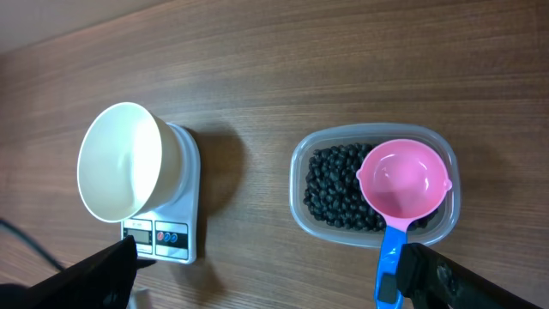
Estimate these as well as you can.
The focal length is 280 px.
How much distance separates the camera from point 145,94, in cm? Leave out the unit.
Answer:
52
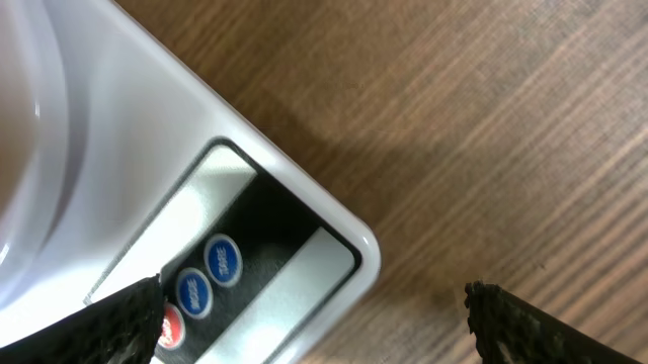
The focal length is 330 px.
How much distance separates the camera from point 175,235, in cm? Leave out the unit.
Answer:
10
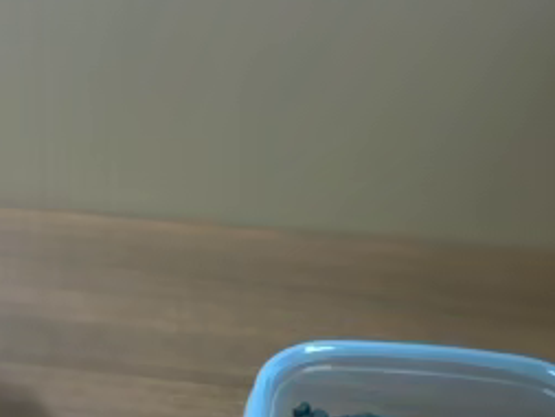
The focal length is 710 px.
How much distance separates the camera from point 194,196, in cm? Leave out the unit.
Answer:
63
